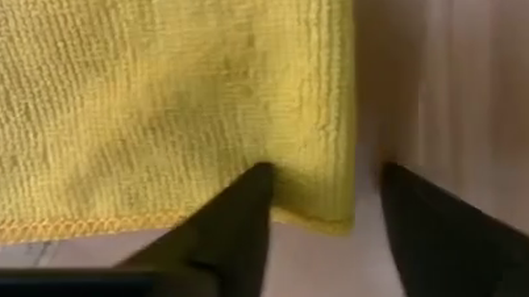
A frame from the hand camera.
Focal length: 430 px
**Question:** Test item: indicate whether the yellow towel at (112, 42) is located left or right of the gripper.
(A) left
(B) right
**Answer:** (A) left

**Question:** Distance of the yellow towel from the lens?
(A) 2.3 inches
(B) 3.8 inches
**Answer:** (B) 3.8 inches

